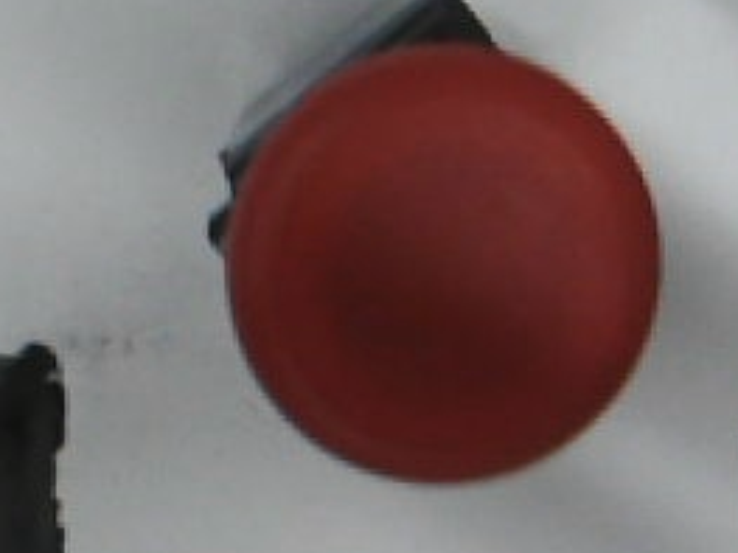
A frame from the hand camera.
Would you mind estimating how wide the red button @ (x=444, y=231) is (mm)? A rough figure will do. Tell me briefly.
37 mm, roughly.
